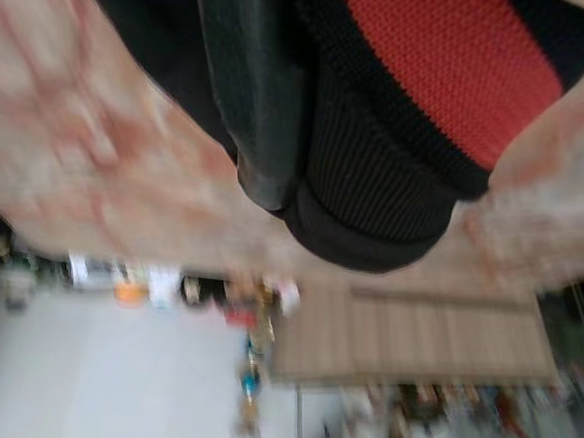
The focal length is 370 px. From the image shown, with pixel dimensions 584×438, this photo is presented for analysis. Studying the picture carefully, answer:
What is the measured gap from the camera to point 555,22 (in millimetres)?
56

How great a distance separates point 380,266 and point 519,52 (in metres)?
0.04

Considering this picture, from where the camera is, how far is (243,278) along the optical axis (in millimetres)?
1218

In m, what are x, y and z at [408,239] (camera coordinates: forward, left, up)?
(0.069, -0.022, -0.004)

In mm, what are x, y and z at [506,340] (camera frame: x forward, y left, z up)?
(946, -551, -311)

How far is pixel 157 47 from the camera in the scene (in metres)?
0.11

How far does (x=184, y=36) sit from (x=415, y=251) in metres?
0.08

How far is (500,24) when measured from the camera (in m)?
0.06

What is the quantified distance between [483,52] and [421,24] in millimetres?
10

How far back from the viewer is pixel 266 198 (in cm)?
8.9

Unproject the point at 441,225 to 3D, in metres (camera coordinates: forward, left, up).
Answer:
(0.070, -0.028, -0.001)

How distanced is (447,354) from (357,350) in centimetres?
23.0

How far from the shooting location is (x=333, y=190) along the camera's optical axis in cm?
6.6

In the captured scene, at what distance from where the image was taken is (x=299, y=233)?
8.5cm

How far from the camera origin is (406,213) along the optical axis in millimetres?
65

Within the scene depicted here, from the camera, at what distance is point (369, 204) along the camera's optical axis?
0.07 meters

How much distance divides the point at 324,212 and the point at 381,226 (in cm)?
1.1
